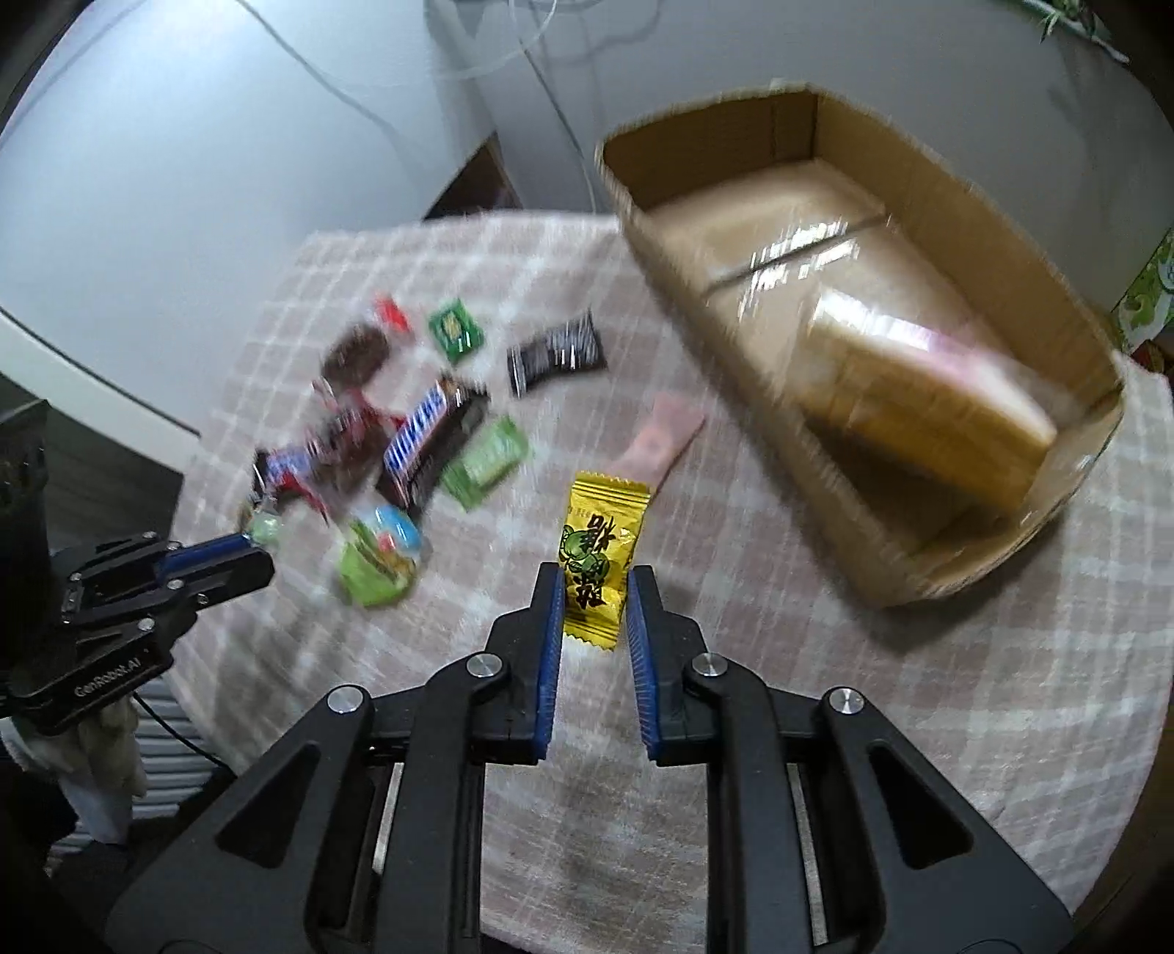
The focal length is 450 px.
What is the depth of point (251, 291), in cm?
33.5
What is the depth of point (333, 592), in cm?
21.1
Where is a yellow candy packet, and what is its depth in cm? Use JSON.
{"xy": [605, 511], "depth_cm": 12.2}
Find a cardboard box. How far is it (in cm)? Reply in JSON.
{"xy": [748, 200], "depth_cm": 22.7}
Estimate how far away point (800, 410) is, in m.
0.129
